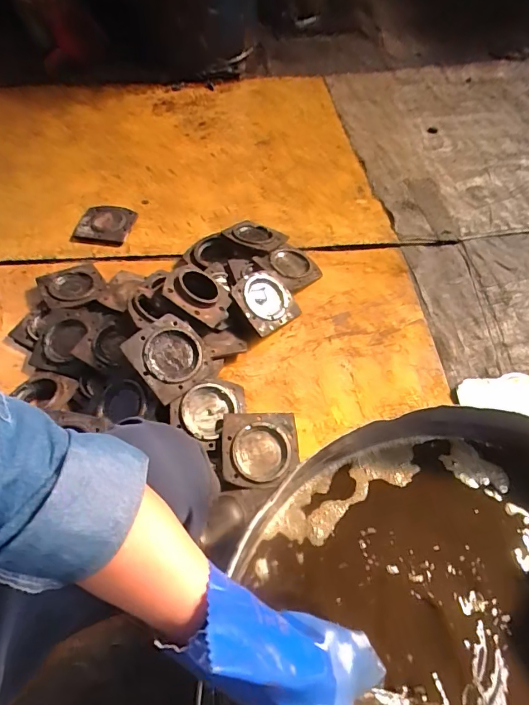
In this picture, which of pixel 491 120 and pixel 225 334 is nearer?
pixel 225 334

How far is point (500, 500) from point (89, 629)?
2.287 feet

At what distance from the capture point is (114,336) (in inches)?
42.70

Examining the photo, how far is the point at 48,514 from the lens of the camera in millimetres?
271

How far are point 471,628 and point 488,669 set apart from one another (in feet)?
0.120

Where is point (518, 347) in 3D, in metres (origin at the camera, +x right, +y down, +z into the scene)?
(0.687, -0.014, 1.167)

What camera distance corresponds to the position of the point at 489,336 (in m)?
1.191

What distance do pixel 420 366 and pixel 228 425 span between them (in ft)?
1.735

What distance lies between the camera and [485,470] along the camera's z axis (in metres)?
0.563

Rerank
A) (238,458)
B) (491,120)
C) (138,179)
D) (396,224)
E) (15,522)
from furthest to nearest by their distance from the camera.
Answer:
(138,179), (491,120), (396,224), (238,458), (15,522)

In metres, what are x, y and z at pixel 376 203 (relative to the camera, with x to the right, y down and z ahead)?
(0.454, -0.605, 1.755)

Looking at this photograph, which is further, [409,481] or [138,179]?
[138,179]

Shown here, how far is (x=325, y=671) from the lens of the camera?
324 millimetres

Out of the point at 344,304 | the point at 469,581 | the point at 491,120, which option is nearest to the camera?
the point at 469,581

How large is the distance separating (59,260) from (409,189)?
1385 millimetres

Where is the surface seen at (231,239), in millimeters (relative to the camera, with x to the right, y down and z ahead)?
(-119, -404, 1546)

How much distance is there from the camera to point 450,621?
18.22 inches

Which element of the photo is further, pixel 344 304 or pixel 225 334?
pixel 344 304

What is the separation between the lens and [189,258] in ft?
4.986

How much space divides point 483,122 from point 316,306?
5.650ft

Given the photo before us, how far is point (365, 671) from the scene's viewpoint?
36.2 cm

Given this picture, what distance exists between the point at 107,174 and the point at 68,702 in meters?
2.524

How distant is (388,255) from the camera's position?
1.458m
